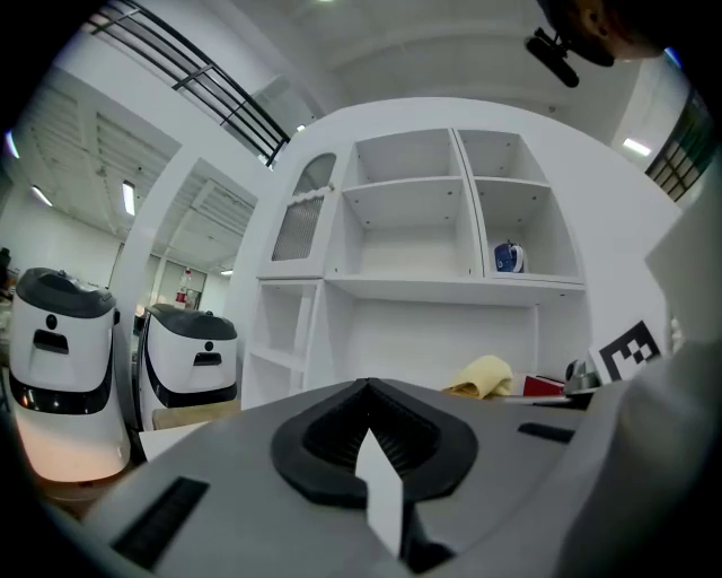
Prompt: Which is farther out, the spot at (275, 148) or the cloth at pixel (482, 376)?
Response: The spot at (275, 148) sits farther back.

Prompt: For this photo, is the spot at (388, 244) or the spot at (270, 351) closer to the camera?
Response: Going with the spot at (270, 351).

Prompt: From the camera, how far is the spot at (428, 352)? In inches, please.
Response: The camera is 21.9 inches from the spot at (428, 352).

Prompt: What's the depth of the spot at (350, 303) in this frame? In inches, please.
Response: Close to 25.0 inches.

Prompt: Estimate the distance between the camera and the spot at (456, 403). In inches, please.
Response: Maybe 2.8 inches.

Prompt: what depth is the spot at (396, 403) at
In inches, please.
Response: 3.0 inches or so.

